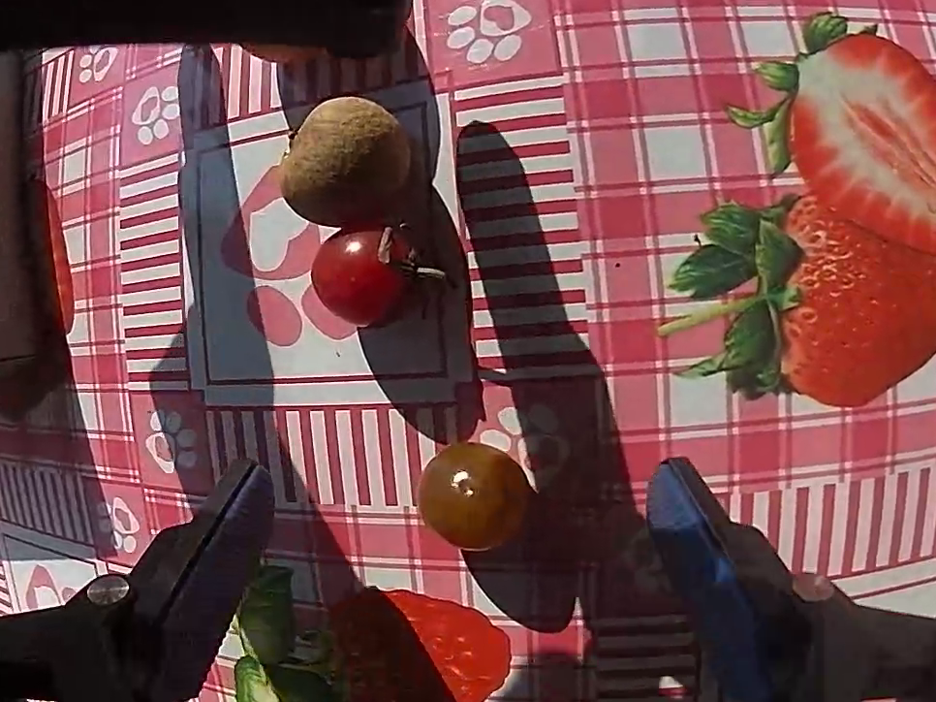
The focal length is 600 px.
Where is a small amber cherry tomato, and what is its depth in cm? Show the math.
Location: (474, 495)
Edges: (422, 477), (525, 516)
Span in pixels = sqrt((525 - 422)^2 + (516 - 477)^2) = 110 px
Actual span: about 2.2 cm
Depth = focal length * actual span / span in pixels = 600 * 2.2 / 110 = 12.0 cm
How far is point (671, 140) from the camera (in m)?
0.12
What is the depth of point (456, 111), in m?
0.13
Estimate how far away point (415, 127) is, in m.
0.13
